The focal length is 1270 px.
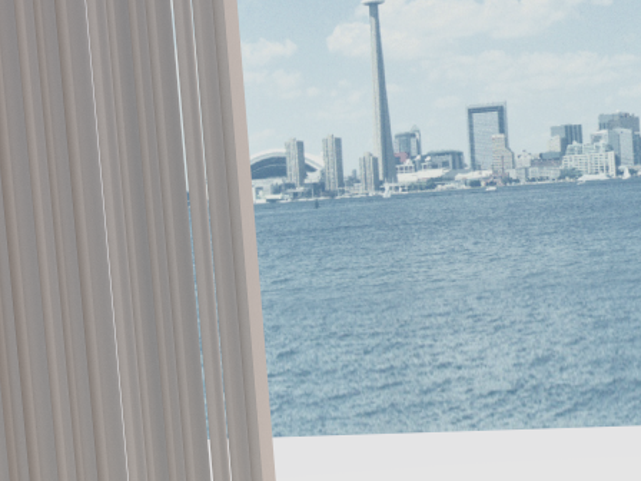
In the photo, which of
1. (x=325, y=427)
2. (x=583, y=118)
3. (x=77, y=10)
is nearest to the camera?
(x=77, y=10)

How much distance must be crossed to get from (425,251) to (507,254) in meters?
2.02

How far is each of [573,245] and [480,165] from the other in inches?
117

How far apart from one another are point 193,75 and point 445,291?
29709 millimetres

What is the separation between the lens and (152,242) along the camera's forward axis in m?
1.72

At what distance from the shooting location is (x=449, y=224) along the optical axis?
31146 mm

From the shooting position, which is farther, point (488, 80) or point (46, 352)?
point (488, 80)

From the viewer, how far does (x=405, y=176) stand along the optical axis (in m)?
31.4

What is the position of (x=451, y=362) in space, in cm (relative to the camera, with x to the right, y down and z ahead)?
(325, 304, 3131)

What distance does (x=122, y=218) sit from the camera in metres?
1.75

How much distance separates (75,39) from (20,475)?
0.58 m

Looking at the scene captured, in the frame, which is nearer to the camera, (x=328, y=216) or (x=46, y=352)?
(x=46, y=352)

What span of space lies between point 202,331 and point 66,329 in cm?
18

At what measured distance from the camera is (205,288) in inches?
68.5

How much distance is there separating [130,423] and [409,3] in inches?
1186

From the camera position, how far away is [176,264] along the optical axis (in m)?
1.73

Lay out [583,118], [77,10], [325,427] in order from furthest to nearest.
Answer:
[325,427] > [583,118] > [77,10]

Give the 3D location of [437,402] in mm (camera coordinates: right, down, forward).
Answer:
(2913, 4055, 31465)

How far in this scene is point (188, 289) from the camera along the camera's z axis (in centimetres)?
177

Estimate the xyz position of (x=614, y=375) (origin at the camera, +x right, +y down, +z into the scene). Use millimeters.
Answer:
(7106, 3266, 30319)

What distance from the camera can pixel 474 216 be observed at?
3099 centimetres

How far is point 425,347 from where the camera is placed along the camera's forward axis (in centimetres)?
3147

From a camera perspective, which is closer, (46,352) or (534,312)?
(46,352)
